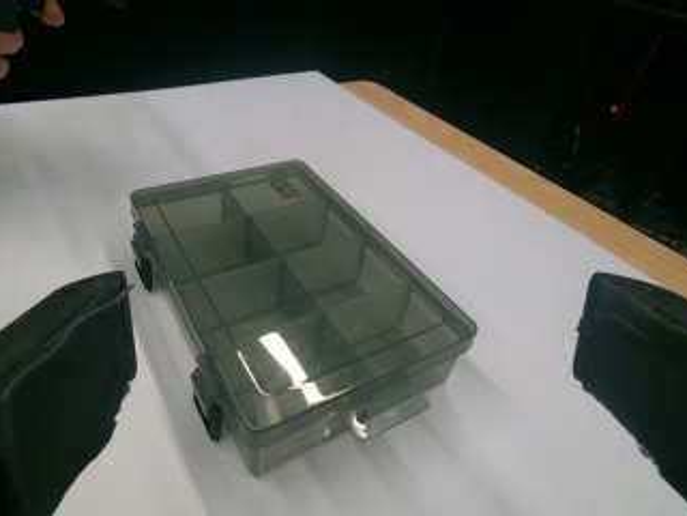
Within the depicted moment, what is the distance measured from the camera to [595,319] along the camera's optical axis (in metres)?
0.087

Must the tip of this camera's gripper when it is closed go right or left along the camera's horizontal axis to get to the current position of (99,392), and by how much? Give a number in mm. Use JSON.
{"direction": "left", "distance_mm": 39}

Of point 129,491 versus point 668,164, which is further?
point 668,164

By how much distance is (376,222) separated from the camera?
15.71 inches

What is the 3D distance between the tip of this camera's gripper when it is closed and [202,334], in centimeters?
13.4

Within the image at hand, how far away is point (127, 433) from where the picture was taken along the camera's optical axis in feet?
0.731

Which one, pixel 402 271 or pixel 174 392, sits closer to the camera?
pixel 174 392

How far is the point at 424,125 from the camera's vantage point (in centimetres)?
61.4

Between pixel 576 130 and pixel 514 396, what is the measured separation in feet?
5.318

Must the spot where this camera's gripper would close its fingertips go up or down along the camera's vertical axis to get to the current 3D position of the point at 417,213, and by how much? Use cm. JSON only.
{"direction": "up", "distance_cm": 4.5}

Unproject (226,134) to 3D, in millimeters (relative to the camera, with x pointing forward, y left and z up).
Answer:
(487, 124, 131)

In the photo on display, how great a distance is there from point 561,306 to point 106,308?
339mm

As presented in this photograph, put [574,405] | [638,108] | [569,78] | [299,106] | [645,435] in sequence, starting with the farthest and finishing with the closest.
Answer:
[638,108]
[569,78]
[299,106]
[574,405]
[645,435]

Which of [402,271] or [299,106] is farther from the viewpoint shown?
[299,106]

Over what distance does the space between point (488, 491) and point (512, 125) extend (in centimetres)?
138.8

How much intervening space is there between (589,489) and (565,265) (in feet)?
0.622

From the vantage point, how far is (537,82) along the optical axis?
134.9 cm

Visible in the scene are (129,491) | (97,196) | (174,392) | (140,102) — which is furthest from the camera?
(140,102)

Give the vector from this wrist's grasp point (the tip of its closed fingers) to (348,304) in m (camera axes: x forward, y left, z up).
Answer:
(0.144, -0.001, -0.019)

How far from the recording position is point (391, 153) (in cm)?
50.2

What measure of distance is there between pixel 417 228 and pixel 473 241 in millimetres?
47

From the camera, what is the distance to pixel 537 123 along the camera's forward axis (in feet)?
4.584

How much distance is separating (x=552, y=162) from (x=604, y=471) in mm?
1604

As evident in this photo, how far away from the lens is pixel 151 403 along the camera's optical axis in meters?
0.237

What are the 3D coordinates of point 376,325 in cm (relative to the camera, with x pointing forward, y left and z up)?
(24.8, -1.7, -3.6)

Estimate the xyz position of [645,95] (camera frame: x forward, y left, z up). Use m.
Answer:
(1.510, -0.938, 0.506)

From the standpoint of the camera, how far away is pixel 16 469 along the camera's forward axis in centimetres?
5.3
